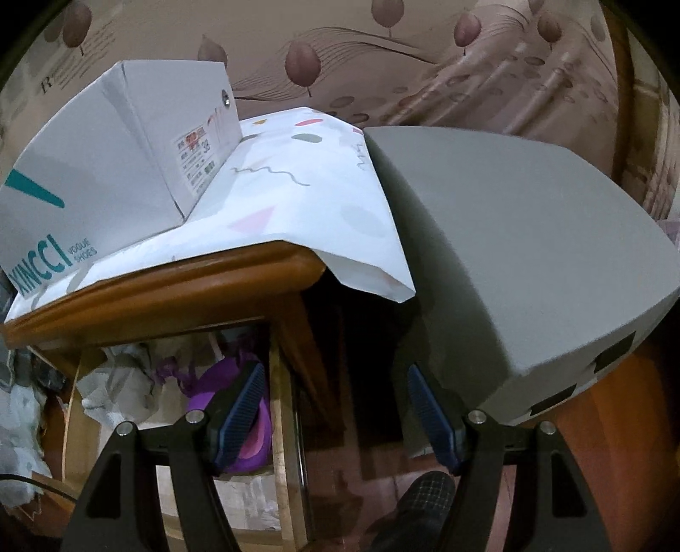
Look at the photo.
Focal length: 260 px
<question>depth check: the spot at pixel column 556, row 287 vs the open drawer seen at column 279, row 425, which is farther</question>
<answer>The open drawer seen at column 279, row 425.</answer>
<question>Depth to the patterned white cloth seen at column 298, row 191, please.</question>
<answer>13.9cm.</answer>
<question>depth of the wooden table seen at column 170, row 293</question>
<answer>11.2cm.</answer>
<question>If you measured from the camera, would the spot at pixel column 517, row 157 or the spot at pixel column 218, row 306 be closer?</question>
<answer>The spot at pixel column 218, row 306.</answer>
<question>How much farther than the spot at pixel column 556, row 329 is the spot at pixel column 511, row 254 from the camera?</question>
<answer>3.7cm.</answer>
<question>distance from camera to the spot at pixel column 317, row 139?</question>
<answer>22.0cm.</answer>
